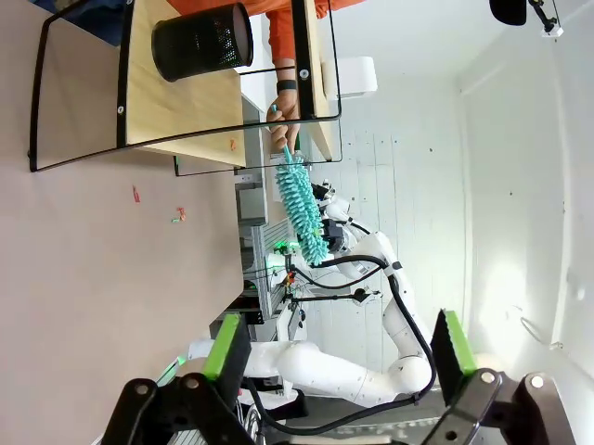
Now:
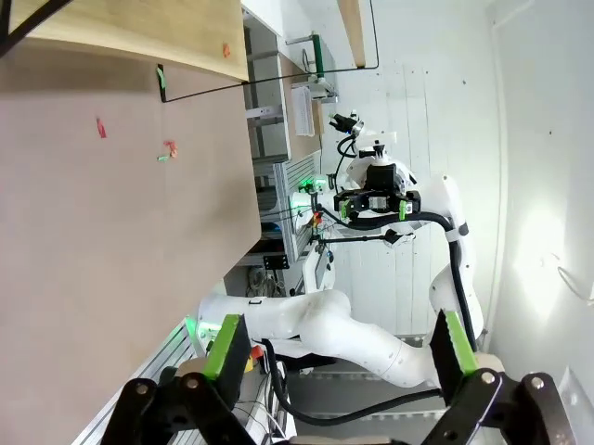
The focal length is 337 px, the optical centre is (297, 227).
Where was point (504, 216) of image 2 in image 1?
[470, 274]
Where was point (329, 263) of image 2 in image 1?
[301, 321]
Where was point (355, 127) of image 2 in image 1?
[326, 195]
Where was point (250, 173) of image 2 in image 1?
[236, 234]
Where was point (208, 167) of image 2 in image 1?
[205, 229]
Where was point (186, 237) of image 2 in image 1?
[188, 284]
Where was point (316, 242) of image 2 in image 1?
[289, 300]
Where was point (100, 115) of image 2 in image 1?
[136, 184]
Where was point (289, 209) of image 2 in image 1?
[264, 269]
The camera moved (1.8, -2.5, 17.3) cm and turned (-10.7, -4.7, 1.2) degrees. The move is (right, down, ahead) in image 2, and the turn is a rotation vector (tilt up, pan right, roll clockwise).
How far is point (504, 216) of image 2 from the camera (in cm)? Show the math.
Match in image 1: (470, 274)
Lens distortion: too large to triangulate
Depth by eye: about 323.8 cm
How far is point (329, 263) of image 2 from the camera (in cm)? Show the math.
Match in image 1: (301, 321)
Lens distortion: small
With the camera's turn undone = (301, 321) rotated by (10.7, 4.7, -1.2) degrees = (329, 256)
Parallax in y = 256 - 263 = -7 px, too small to triangulate
Depth by eye: about 293.6 cm
